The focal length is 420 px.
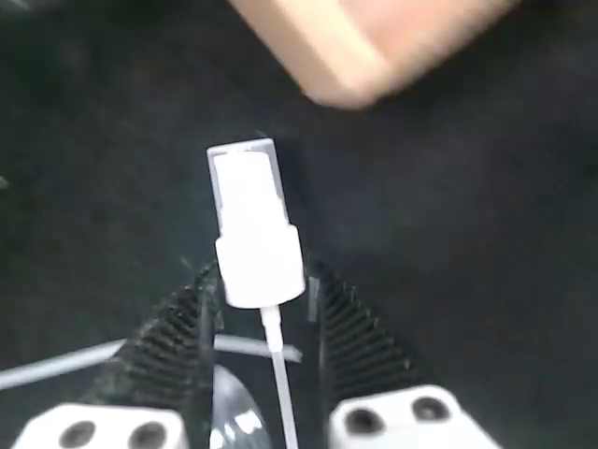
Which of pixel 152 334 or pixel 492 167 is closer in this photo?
pixel 152 334

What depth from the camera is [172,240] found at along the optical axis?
0.14 meters

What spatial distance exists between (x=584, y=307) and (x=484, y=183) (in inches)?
2.53

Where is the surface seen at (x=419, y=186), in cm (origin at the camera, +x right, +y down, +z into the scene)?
(3.8, -1.3, 14.2)

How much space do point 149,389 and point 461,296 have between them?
0.11 metres

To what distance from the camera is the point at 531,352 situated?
0.530ft

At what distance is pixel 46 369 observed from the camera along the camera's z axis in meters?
0.15

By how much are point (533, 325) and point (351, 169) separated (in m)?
0.09

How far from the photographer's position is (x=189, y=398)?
86 millimetres

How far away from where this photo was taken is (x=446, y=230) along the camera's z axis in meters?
0.15

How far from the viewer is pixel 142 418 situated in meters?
0.08

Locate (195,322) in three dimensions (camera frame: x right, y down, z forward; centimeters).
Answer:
(-2.7, 2.4, 10.5)

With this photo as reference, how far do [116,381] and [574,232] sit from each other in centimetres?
15.2

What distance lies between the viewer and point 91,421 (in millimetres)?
75

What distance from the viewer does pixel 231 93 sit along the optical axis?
0.421 ft

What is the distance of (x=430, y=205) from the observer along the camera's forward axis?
0.14 meters

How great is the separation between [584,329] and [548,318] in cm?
1.6

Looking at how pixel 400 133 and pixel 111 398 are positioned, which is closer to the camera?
pixel 111 398

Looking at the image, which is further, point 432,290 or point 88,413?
point 432,290

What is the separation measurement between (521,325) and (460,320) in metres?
0.02

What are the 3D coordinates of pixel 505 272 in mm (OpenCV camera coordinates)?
(72, 17, 153)
